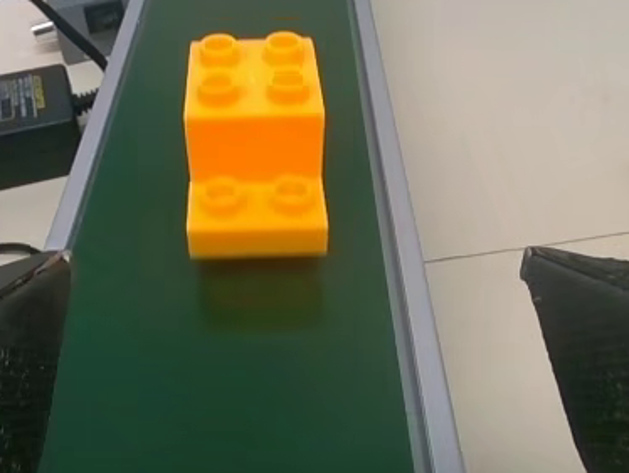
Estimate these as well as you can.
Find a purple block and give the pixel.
I don't see a purple block.

What depth would a depth sensor at the camera report for the block? A rough figure will do. Answer in a sentence.
The estimated depth of the block from the camera is 150 mm.

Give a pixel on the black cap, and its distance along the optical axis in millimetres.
No black cap in view, so I can't say.

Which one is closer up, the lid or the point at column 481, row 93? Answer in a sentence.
No lid in view, so I can't say.

How far is the point at column 130, row 202 from me, looking through this camera? A rough figure will do. Answer in a sentence.
In camera coordinates, the point at column 130, row 202 has a depth of 179 mm.

